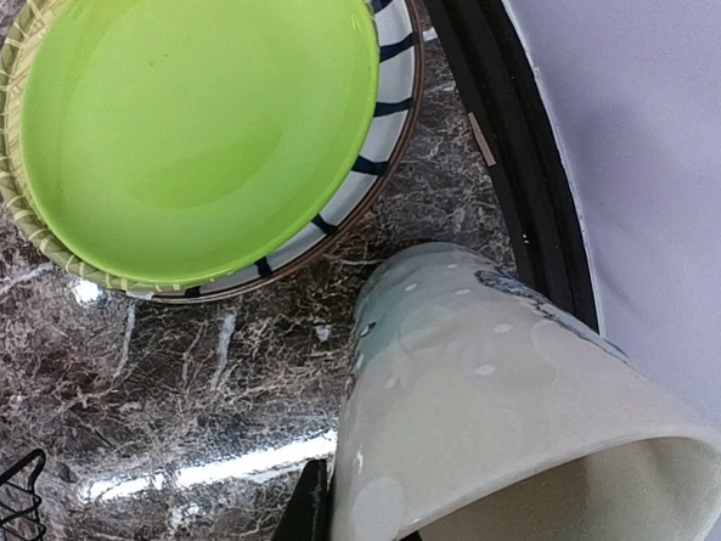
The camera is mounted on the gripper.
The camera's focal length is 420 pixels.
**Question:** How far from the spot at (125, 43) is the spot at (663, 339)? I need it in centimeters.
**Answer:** ~30.6 centimeters

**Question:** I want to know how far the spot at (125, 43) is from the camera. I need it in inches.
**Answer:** ~5.3 inches

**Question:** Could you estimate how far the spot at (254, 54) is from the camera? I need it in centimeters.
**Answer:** ~13.8 centimeters

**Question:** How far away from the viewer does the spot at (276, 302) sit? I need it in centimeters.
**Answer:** ~19.3 centimeters

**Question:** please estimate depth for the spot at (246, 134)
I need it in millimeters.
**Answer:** ~140 millimeters

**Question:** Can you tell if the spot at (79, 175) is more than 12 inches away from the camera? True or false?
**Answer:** False

